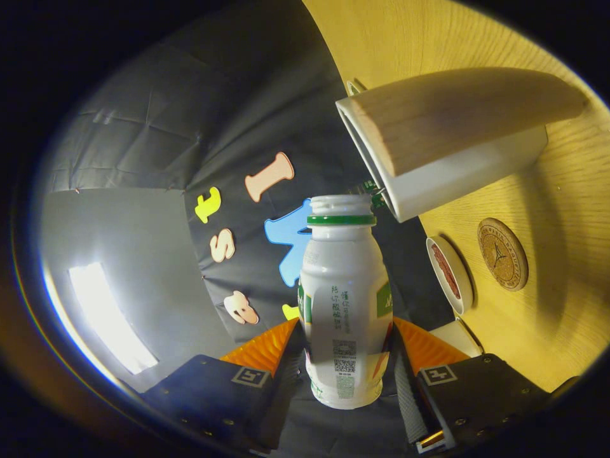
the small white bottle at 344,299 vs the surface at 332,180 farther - the surface at 332,180
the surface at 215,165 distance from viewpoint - 105.6 cm
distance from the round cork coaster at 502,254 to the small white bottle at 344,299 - 19.0 cm
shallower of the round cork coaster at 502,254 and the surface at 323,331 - the surface at 323,331
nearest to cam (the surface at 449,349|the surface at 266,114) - the surface at 449,349
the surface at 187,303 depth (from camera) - 131.7 cm
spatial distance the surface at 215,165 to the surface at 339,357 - 120.7 cm
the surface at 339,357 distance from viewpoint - 9.4 cm
